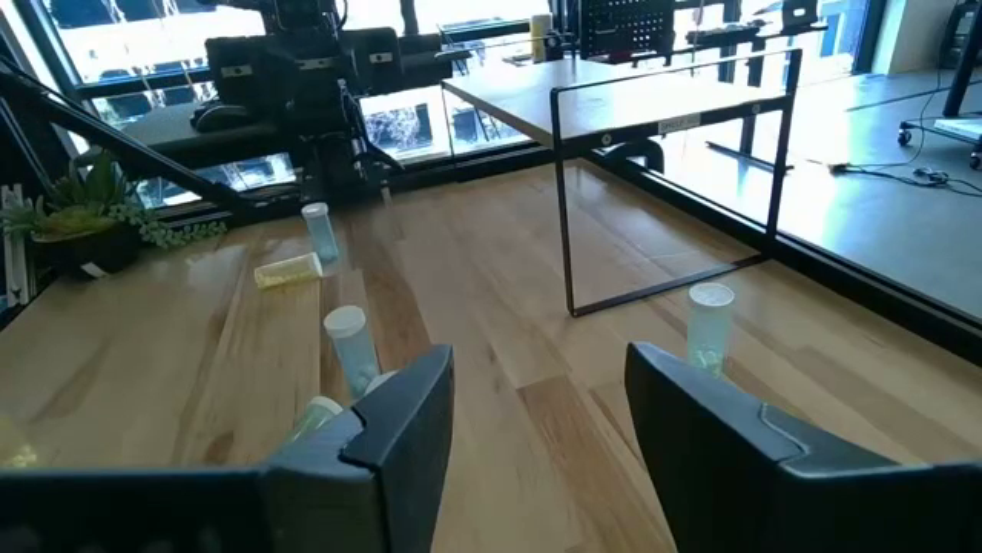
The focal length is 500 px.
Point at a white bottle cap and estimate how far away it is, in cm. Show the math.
Position in the image: (346, 320)
Edge pixels: (326, 328), (364, 315)
Size in pixels = √((364 - 326)² + (328 - 315)²) = 40 px
Actual size ≈ 2.6 cm
Distance from the camera = focal length · actual size / size in pixels = 500 · 2.6 / 40 = 32.5 cm
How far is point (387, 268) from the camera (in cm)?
52.6
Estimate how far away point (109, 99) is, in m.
3.16
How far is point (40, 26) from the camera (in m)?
2.87
